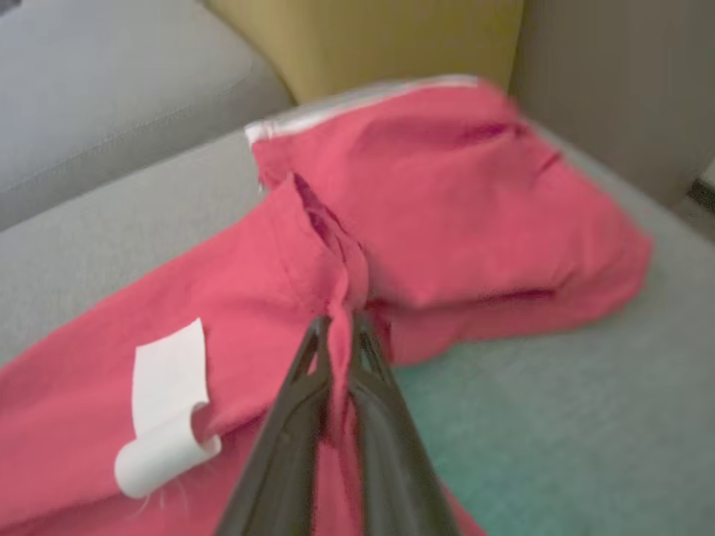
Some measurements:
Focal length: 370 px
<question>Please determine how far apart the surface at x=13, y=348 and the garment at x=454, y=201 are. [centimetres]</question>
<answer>25.2 cm</answer>
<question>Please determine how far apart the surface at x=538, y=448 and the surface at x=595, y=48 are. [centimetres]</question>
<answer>49.7 cm</answer>
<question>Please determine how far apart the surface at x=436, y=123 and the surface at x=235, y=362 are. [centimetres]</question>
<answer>16.4 cm</answer>
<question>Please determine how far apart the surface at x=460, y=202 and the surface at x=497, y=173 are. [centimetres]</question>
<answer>3.5 cm</answer>
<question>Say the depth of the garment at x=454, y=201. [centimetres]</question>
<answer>18.8 cm</answer>
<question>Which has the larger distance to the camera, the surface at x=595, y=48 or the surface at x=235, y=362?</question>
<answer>the surface at x=595, y=48</answer>
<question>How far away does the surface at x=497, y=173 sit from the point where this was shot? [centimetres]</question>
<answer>20.6 cm</answer>
